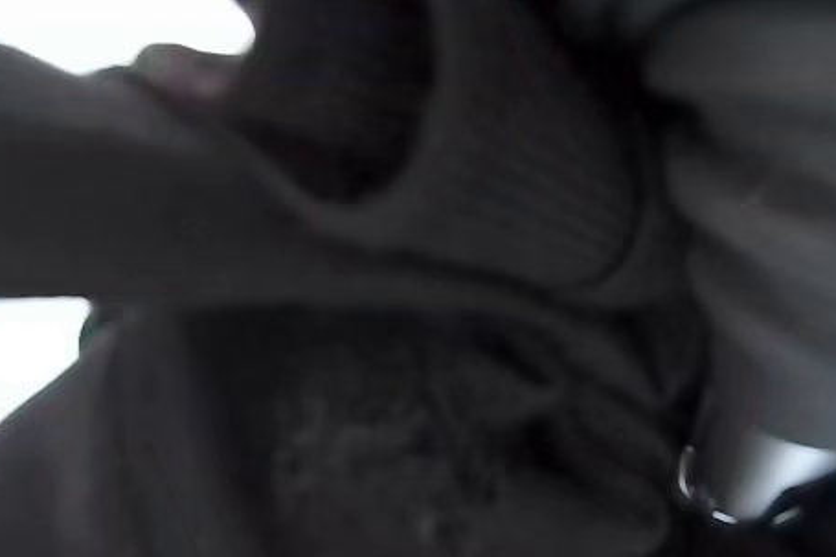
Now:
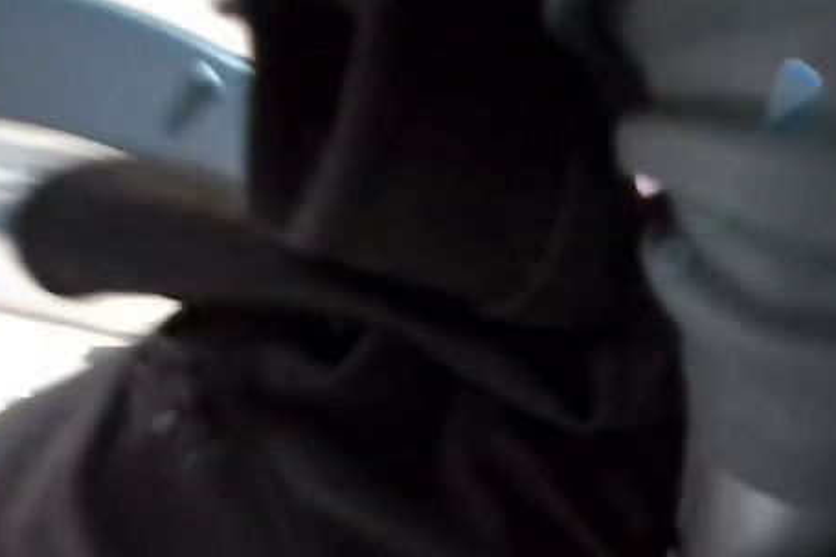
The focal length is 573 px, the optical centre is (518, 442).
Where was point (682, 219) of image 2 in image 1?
on the gripper
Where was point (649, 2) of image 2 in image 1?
on the gripper
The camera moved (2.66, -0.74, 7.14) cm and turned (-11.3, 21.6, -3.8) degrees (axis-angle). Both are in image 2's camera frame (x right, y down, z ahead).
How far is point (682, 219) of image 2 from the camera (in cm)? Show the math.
Same point in image 1: it moves with the camera, so can't triangulate
Estimated depth ≈ 6.1 cm
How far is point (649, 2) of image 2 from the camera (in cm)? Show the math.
Same point in image 1: it moves with the camera, so can't triangulate
Estimated depth ≈ 5.0 cm
